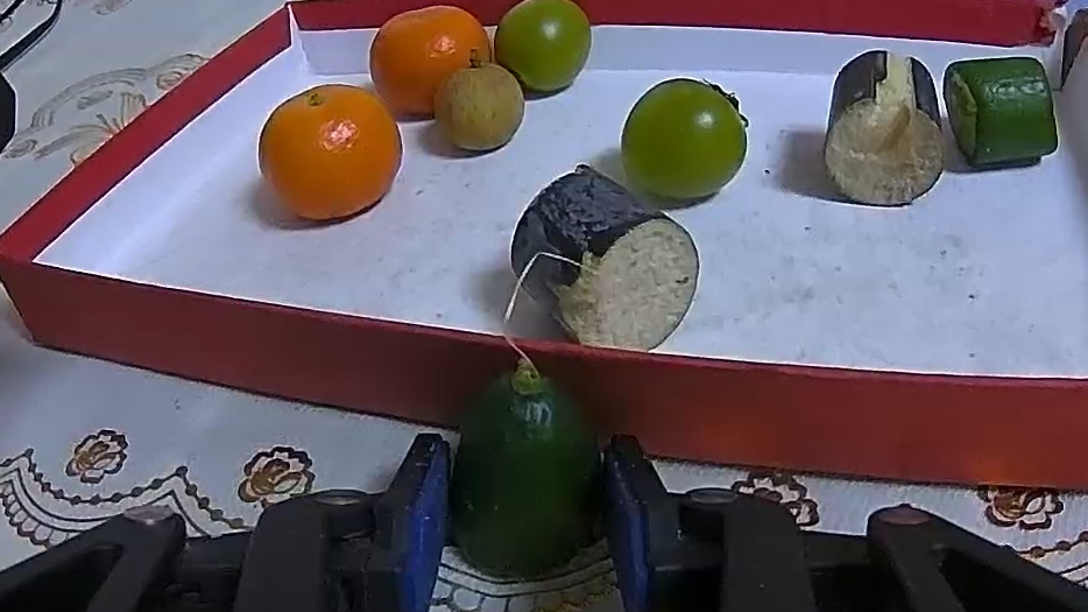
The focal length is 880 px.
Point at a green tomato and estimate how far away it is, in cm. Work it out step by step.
Location: (686, 131)
Endpoints: (622, 132), (746, 148)
Apparent span = sqrt((746 - 622)**2 + (148 - 132)**2) = 125 px
True span ~ 3.5 cm
Distance = focal length * true span / apparent span = 880 * 3.5 / 125 = 24.6 cm
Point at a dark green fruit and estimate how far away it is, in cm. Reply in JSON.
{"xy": [524, 483], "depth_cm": 12.8}
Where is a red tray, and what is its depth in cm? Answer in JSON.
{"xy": [1068, 309], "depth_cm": 18.8}
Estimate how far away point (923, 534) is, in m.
0.080
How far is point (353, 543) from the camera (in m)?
0.094
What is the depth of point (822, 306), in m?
0.205
